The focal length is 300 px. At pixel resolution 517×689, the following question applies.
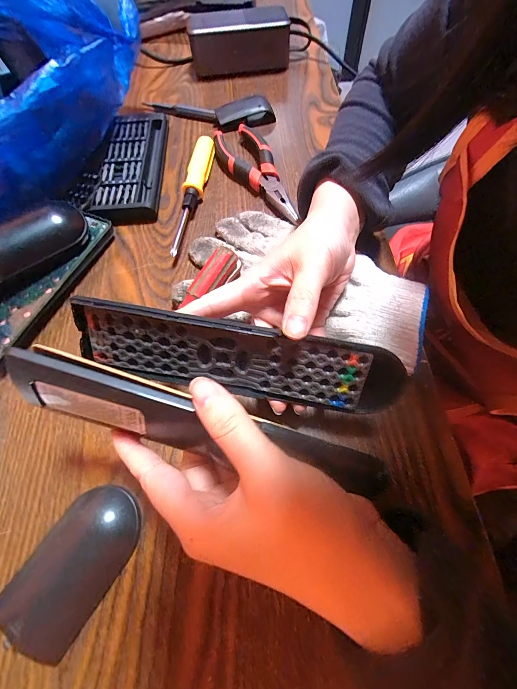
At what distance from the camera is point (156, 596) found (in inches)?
7.12

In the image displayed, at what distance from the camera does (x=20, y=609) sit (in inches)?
6.81

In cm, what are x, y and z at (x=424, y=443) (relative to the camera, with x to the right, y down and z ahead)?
(11.4, 6.7, 20.7)

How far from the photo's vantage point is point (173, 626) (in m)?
0.175

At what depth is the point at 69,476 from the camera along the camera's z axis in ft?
0.680

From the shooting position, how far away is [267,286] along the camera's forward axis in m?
0.200

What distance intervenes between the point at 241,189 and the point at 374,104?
0.142 metres

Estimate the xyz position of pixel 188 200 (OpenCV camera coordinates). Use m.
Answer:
(-0.067, -0.139, 0.287)

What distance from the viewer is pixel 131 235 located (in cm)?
29.0

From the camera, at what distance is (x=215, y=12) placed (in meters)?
0.357

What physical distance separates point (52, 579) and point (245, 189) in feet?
1.106

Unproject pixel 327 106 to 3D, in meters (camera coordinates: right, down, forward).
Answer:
(0.087, -0.301, 0.362)

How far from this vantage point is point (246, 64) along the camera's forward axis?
37.9cm

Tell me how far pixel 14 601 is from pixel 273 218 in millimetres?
315

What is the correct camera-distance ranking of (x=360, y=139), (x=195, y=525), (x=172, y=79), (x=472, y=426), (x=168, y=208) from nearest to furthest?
1. (x=195, y=525)
2. (x=360, y=139)
3. (x=168, y=208)
4. (x=472, y=426)
5. (x=172, y=79)

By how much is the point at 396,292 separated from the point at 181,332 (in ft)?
0.556

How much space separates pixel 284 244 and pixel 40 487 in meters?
0.227

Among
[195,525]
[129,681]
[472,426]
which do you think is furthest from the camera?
[472,426]

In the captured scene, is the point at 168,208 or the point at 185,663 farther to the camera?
the point at 168,208

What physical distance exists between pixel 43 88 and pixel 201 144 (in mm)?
134

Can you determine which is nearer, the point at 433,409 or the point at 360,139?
the point at 433,409

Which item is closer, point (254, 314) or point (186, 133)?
point (254, 314)

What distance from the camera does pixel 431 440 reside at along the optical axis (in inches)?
8.20
